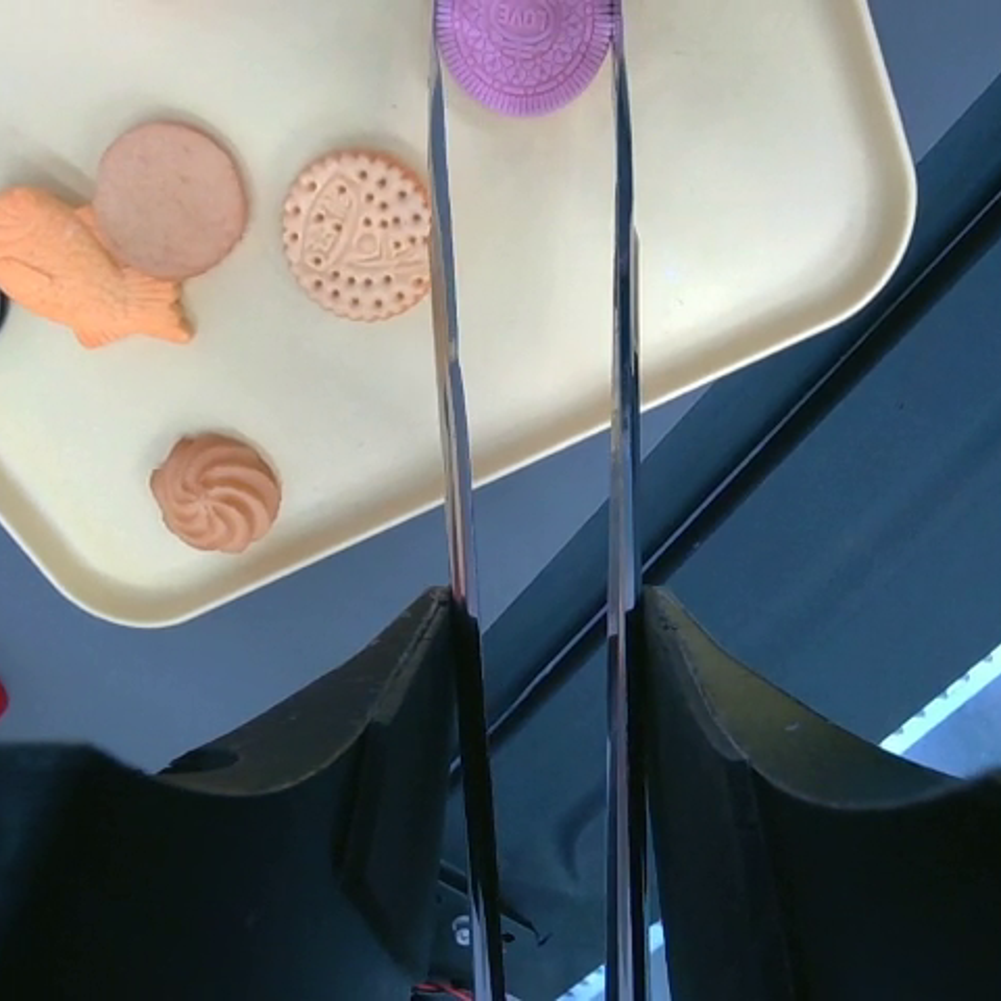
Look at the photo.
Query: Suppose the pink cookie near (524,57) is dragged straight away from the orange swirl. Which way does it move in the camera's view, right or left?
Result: Right
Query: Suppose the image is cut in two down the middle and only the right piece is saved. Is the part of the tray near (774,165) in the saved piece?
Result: Yes
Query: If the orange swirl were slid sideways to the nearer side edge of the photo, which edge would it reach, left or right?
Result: Left
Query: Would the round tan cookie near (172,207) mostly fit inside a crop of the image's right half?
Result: No
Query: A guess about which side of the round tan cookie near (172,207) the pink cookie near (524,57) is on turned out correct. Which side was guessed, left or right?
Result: Right
